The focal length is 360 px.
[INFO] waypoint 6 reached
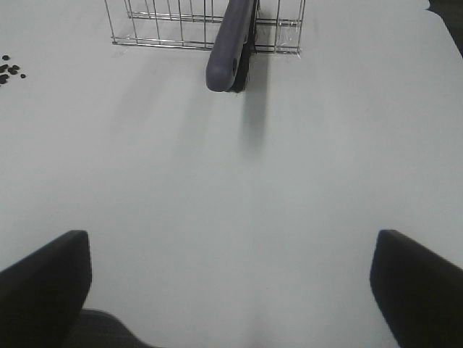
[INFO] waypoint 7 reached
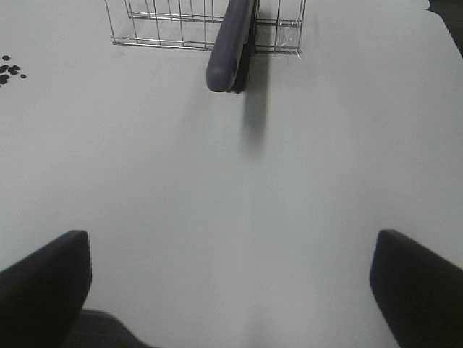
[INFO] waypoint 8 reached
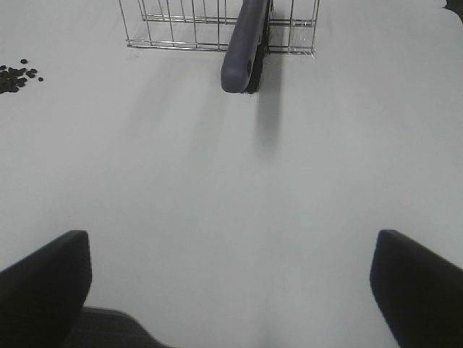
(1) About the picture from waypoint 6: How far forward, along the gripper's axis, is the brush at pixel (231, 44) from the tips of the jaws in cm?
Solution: 26.9
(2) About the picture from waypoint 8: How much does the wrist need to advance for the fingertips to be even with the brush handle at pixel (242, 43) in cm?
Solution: 27.0
